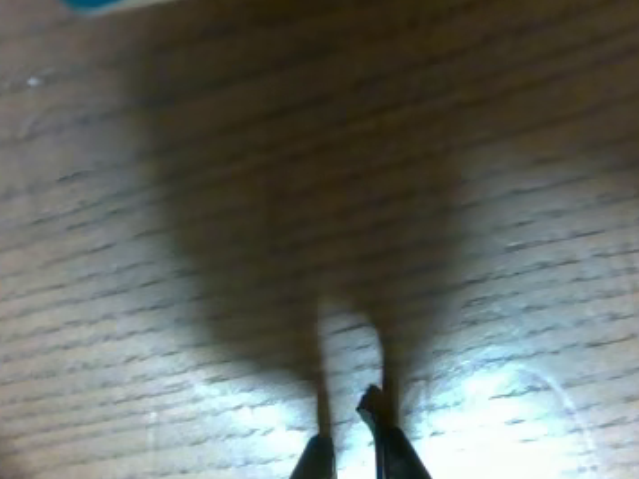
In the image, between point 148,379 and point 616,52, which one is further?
point 148,379

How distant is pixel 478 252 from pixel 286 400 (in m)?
0.039

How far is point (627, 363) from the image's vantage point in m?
0.085

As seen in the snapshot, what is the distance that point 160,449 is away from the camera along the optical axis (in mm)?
101

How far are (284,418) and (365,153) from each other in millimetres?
47

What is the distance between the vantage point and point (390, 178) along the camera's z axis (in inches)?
3.02

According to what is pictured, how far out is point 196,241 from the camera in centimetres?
8.3

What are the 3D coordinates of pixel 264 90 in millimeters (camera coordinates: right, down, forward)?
(-7, -18, 73)

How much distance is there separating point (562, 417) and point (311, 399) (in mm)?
40

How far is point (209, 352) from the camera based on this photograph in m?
0.091

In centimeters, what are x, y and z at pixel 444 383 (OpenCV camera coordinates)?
(2.0, 2.3, 9.0)

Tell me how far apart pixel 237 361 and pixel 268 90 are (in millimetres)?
42

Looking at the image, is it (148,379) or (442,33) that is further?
(148,379)

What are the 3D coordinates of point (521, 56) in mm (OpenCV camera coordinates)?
(24, -22, 69)

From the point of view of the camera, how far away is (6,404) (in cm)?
9.9

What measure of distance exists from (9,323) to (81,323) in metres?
0.012

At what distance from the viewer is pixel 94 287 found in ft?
0.288

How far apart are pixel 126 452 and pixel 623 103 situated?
0.095 m

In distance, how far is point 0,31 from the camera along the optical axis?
0.241 ft

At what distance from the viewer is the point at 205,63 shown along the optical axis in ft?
0.239
